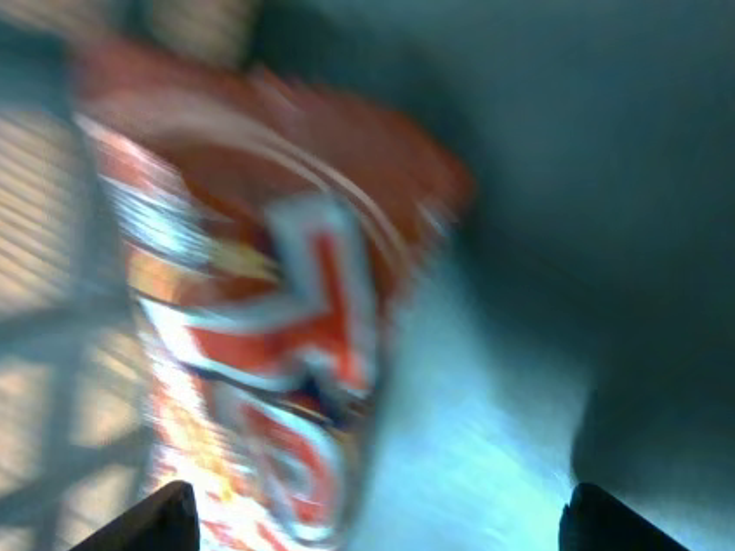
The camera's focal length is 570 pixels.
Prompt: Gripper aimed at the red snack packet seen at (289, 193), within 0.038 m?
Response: no

